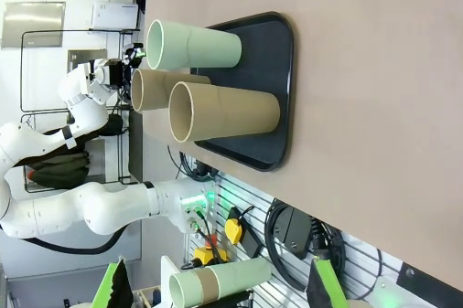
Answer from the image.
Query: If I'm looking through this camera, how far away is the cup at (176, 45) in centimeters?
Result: The camera is 50.4 cm from the cup at (176, 45).
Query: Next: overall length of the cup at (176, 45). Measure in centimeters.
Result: Roughly 17.2 cm.
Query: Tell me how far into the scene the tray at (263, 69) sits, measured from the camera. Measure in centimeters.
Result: Estimated at 52.8 cm.
